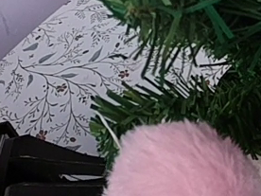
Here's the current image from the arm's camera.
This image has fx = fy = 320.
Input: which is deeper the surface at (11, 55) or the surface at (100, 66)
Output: surface at (11, 55)
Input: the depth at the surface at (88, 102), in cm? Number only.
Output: 39.0
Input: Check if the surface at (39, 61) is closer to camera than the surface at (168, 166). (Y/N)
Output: N
